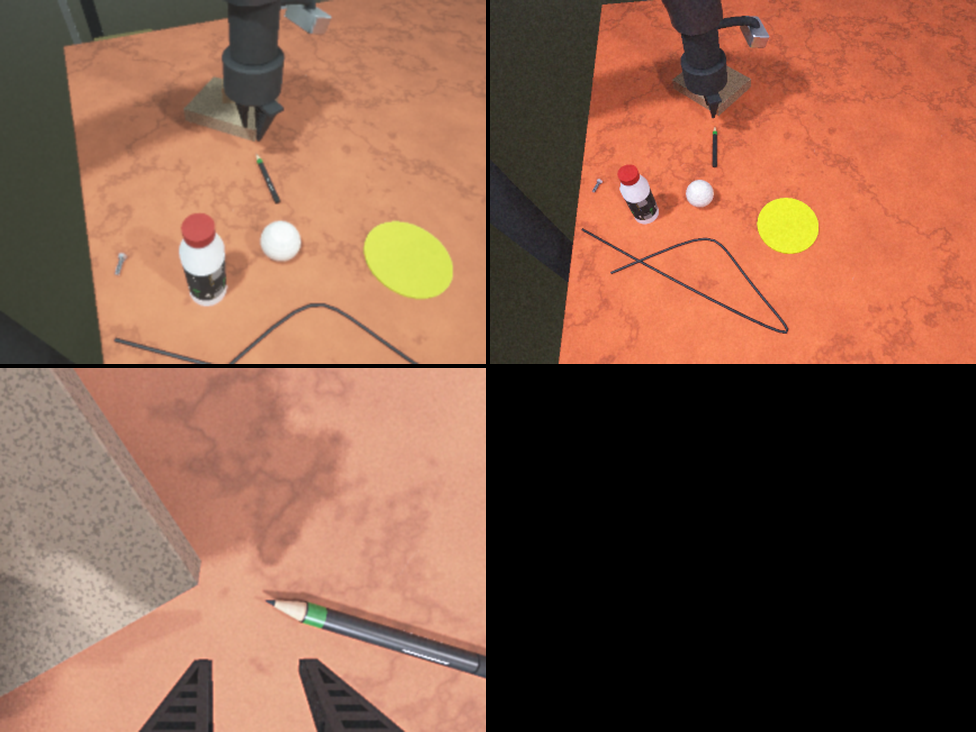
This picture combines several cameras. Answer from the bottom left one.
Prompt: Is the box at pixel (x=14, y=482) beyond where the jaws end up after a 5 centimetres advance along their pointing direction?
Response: No.

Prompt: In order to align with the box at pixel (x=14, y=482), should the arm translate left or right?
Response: Left.

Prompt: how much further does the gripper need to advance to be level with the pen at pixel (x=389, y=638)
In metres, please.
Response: 0.033 metres.

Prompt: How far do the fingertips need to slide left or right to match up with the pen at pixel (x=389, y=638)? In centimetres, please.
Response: 5.8 centimetres right.

